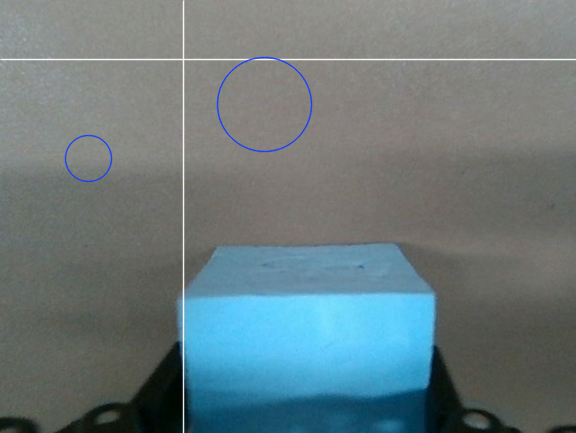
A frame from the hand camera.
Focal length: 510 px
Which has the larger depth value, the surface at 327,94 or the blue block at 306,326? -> surface at 327,94
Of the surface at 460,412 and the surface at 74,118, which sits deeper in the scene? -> surface at 74,118
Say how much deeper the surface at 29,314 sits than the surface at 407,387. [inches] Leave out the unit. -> 1.9
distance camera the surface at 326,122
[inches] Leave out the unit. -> 6.7
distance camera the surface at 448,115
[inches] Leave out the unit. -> 6.7
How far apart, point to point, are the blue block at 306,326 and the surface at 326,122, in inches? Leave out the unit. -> 2.9
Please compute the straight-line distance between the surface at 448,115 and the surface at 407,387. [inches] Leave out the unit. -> 3.6
